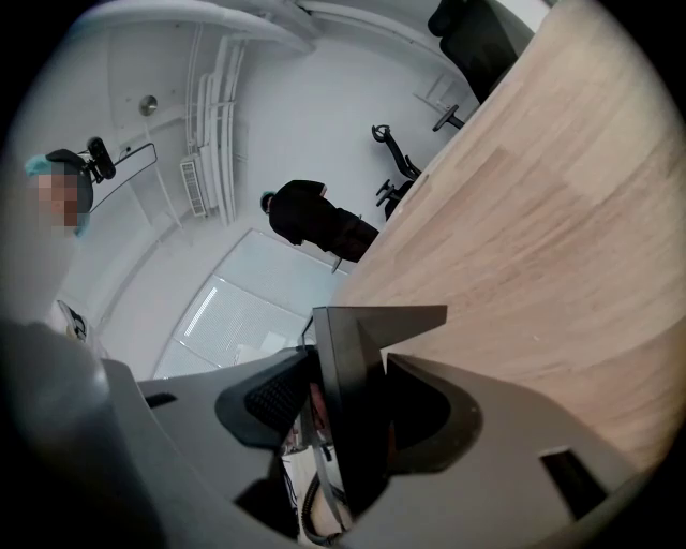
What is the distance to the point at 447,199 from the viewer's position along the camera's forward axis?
20.8cm

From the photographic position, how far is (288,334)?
215.3 centimetres

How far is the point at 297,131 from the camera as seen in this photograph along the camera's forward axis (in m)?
1.55

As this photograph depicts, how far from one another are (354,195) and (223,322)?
8.018 feet

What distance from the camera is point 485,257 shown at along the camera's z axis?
0.382ft

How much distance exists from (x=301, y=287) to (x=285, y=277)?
31.5 centimetres

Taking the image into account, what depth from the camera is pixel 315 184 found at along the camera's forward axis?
1237mm

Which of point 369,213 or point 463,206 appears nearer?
point 463,206

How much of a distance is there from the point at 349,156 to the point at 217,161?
1749 millimetres

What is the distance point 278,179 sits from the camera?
2090 mm

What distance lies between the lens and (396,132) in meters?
1.34

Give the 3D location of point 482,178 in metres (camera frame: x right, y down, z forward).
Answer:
(0.165, -0.117, 0.144)

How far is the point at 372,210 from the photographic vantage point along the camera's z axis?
6.871 ft

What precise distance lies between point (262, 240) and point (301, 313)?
4.830 ft

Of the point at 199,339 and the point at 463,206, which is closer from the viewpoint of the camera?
the point at 463,206

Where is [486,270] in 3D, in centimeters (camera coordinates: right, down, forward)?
(11.7, -0.4, 11.1)

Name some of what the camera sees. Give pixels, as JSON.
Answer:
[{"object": "black telephone", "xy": [353, 344]}]

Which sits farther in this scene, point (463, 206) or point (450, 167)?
point (450, 167)
